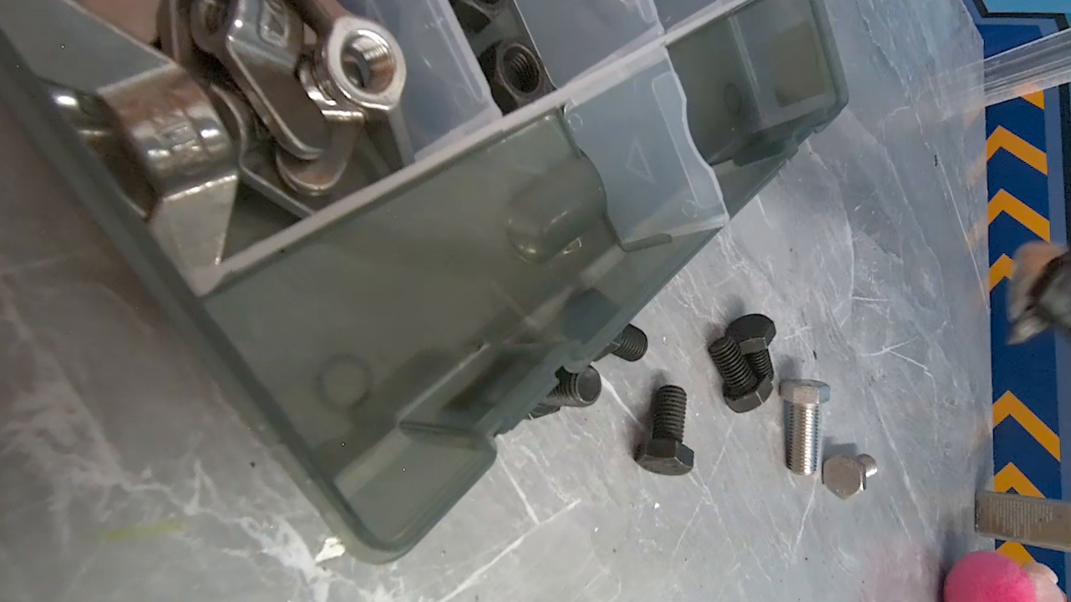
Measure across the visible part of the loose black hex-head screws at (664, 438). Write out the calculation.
Actual size ~ 3.6 cm
Endpoints: (664, 385), (664, 474)
Size in the image = 474 - 385 = 89 px
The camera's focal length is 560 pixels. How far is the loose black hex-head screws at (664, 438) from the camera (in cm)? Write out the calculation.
Distance from the camera = focal length * actual size / size in the image = 560 * 3.6 / 89 = 22.7 cm
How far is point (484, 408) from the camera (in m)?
0.153
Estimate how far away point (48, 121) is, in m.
0.089
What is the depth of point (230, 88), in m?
0.128
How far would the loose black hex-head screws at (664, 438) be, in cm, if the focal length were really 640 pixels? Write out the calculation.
Distance from the camera = focal length * actual size / size in the image = 640 * 3.6 / 89 = 25.9 cm
